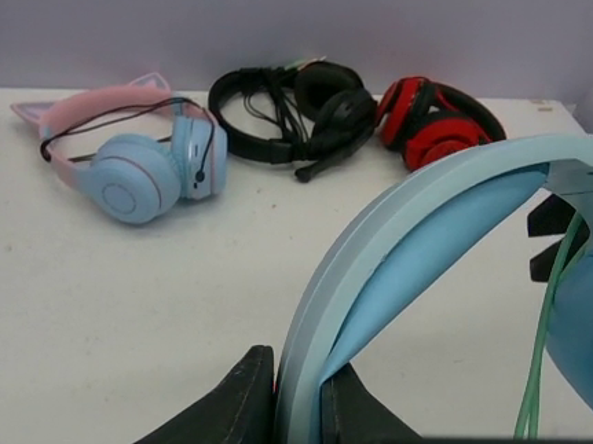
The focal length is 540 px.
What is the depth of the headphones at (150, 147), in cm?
50.9
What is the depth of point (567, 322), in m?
0.198
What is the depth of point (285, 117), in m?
0.624
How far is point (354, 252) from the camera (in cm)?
12.3
